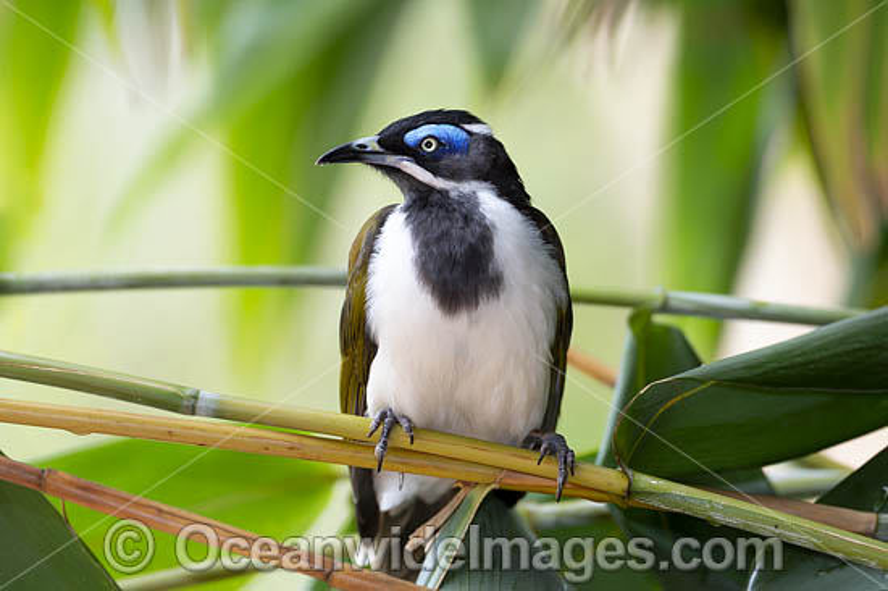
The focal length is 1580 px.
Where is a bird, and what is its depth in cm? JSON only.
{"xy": [449, 310], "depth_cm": 62.9}
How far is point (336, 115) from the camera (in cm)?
86.0
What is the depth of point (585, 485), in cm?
56.2
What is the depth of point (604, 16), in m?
0.821
